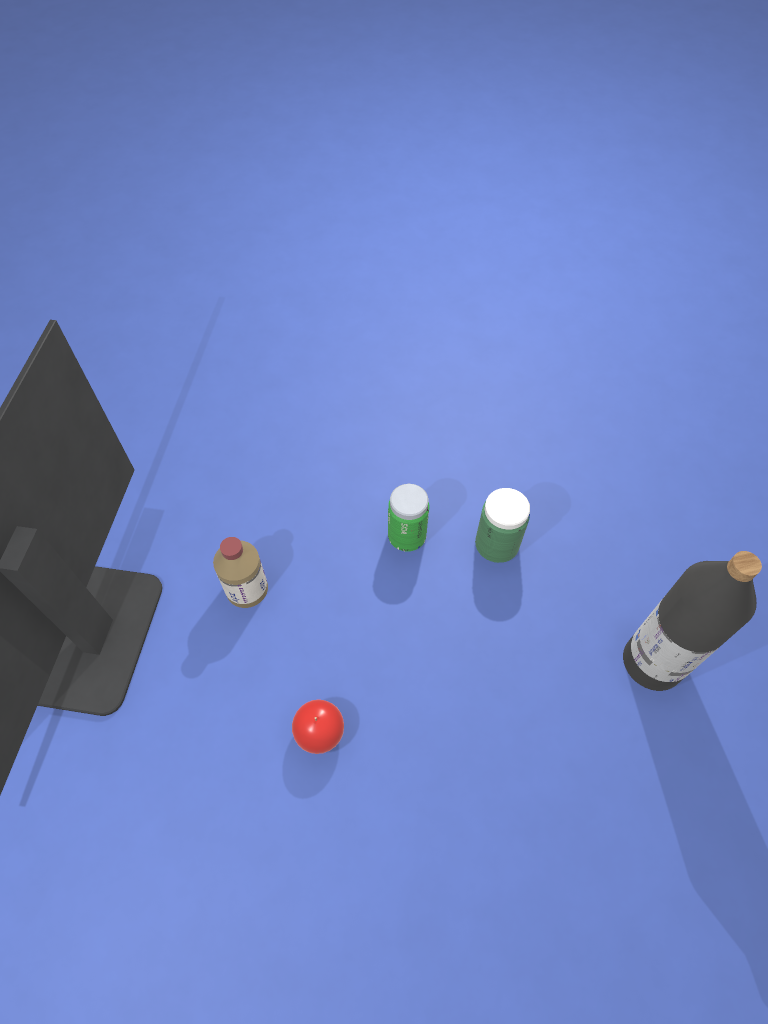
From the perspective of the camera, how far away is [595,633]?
1051 mm

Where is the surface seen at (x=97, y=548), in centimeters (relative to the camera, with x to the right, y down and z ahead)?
(-41.9, 5.3, 102.9)

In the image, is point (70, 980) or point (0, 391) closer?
point (70, 980)

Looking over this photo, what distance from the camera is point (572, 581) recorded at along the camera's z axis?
1.095m

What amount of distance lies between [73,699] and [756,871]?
3.047 feet

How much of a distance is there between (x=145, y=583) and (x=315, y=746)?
1.238 ft

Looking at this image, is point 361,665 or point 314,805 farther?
point 361,665

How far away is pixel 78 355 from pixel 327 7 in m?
1.453

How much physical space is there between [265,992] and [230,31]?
2.273 meters

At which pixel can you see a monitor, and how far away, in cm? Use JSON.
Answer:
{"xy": [75, 512], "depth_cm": 95.3}

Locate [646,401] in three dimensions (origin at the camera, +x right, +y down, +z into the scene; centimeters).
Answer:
(47.9, -20.2, 128.6)

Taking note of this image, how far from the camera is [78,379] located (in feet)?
3.007

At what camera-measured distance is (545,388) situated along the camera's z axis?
130.2 cm

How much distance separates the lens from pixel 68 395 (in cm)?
89.8

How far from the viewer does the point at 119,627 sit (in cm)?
104.4

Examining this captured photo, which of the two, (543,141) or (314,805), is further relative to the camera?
(543,141)

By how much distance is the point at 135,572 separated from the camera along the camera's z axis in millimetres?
1092

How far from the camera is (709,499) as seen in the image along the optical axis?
3.855 feet
